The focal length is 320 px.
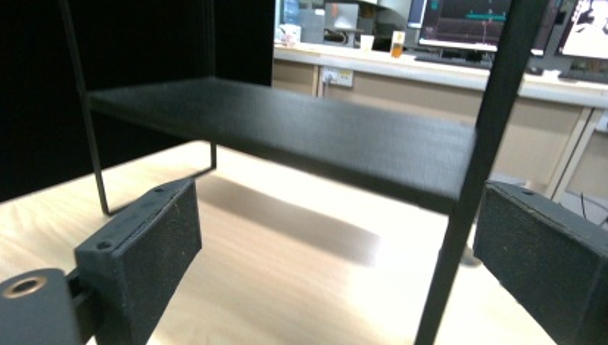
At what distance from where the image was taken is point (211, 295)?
0.274 meters

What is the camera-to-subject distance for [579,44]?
50.99 inches

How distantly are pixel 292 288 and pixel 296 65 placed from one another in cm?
150.2

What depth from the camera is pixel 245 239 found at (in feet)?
1.144

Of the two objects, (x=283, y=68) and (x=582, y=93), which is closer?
(x=582, y=93)

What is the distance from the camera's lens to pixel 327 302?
27.5cm

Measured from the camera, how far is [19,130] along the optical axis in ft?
2.565

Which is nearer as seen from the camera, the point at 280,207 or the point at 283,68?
the point at 280,207

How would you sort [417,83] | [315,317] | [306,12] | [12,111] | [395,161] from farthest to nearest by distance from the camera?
[306,12], [417,83], [12,111], [315,317], [395,161]

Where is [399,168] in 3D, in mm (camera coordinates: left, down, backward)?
(-58, -2, -194)

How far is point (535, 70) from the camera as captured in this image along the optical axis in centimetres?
129.6

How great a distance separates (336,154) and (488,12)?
5.418ft

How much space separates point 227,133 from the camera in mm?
236

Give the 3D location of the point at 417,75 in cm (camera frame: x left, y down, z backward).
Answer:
(-47.2, -40.2, -132.5)

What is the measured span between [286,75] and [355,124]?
1503mm

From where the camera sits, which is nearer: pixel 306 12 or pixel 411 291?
pixel 411 291

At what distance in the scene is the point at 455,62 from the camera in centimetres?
149.0

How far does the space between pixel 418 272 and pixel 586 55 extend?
60.60 inches

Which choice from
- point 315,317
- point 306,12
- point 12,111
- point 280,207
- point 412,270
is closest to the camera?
point 315,317

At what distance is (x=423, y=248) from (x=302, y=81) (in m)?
1.426

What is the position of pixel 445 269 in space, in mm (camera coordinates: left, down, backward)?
(-76, 52, -171)

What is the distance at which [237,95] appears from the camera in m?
0.364

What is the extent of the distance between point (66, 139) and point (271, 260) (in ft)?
2.808
